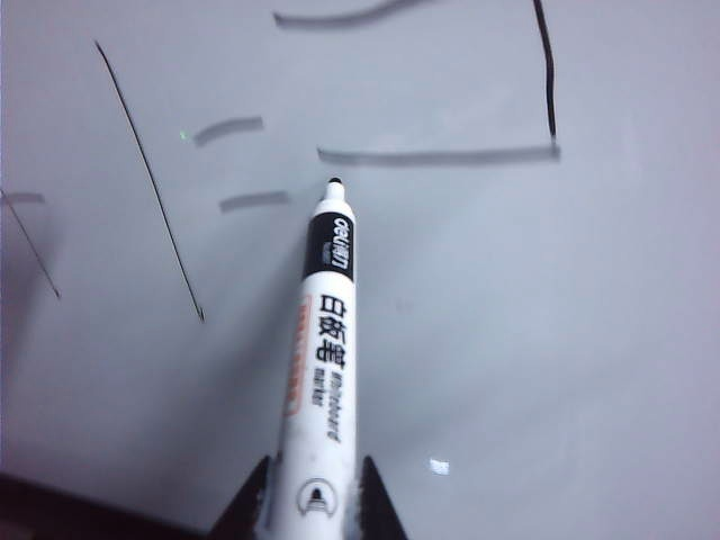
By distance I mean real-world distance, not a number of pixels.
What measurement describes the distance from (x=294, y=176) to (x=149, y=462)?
11.25 inches

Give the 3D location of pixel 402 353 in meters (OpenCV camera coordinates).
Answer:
(0.016, 0.038, 0.227)

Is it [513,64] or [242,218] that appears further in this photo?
[242,218]

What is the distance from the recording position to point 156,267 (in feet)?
0.809

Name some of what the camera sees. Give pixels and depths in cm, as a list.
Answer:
- marker pen (321,360): 10.9 cm

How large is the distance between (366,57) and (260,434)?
227 millimetres

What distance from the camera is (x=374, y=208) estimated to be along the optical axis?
189mm

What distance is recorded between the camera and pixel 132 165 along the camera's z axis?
0.215 metres

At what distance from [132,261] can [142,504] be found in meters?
0.278

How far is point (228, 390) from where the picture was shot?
0.943ft

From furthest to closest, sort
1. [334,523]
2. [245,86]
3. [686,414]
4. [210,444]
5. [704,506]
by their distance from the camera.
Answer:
[210,444], [704,506], [686,414], [245,86], [334,523]

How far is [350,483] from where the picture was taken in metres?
0.087

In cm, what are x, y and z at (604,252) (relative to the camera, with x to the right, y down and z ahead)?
(7.9, -0.5, 17.1)

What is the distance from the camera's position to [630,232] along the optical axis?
0.539ft

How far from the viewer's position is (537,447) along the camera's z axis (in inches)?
9.20

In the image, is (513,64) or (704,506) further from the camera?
(704,506)

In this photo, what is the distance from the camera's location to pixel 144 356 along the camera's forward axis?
29.5 centimetres

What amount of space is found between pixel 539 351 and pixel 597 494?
90mm
